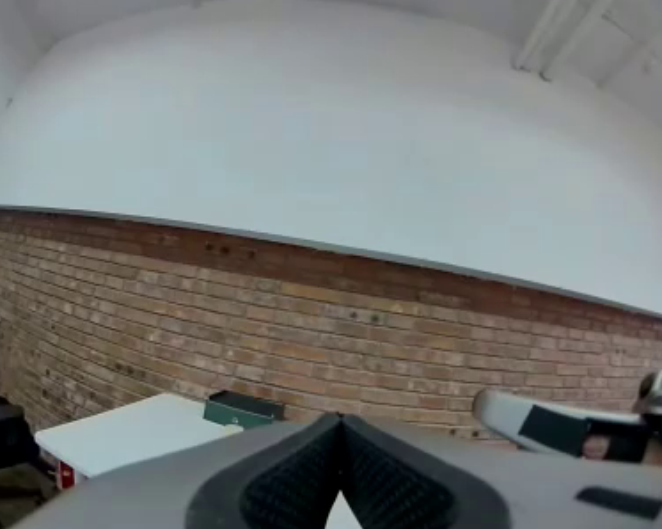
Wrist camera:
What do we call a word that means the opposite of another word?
It is called an antonym.
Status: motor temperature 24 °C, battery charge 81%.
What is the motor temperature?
The motor temperature is 24 °C.
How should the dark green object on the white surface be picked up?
Grip its sides gently and lift
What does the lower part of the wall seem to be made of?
It seems to be made of bricks.
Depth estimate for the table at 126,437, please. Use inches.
21.9
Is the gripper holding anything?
No, it looks empty
